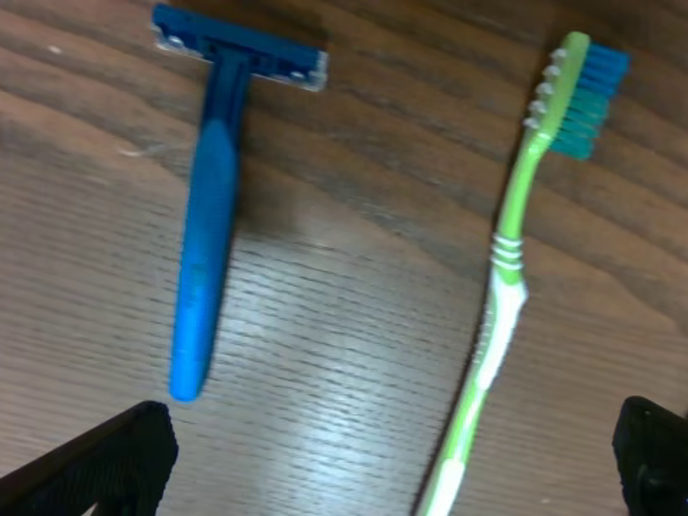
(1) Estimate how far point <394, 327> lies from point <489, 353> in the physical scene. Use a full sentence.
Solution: The real-world distance between point <489, 353> and point <394, 327> is approximately 3.1 centimetres.
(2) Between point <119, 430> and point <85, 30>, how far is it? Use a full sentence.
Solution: The distance separating point <85, 30> and point <119, 430> is roughly 10.2 centimetres.
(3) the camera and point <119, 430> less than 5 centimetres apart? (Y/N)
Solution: N
